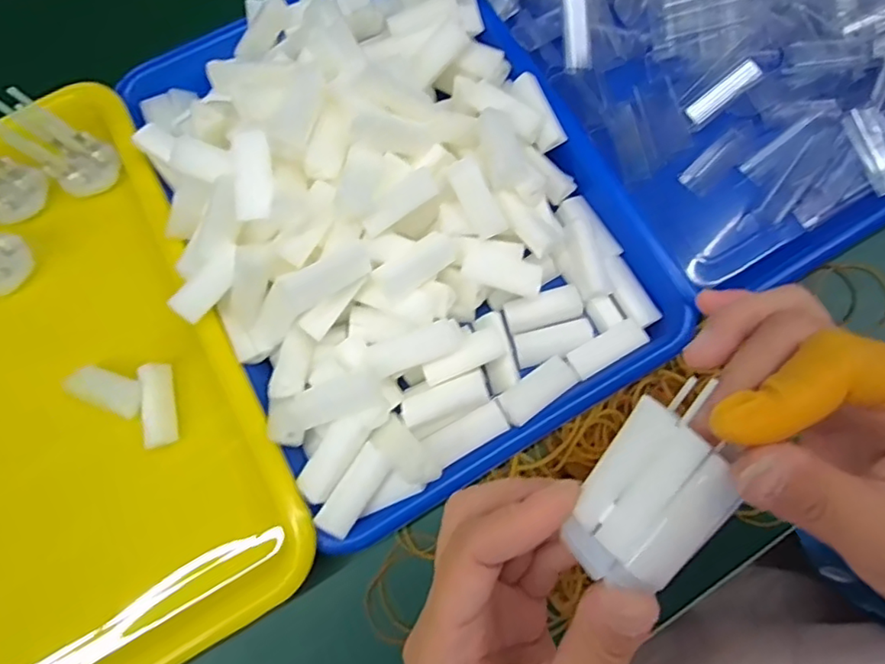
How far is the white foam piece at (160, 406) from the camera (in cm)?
31.6
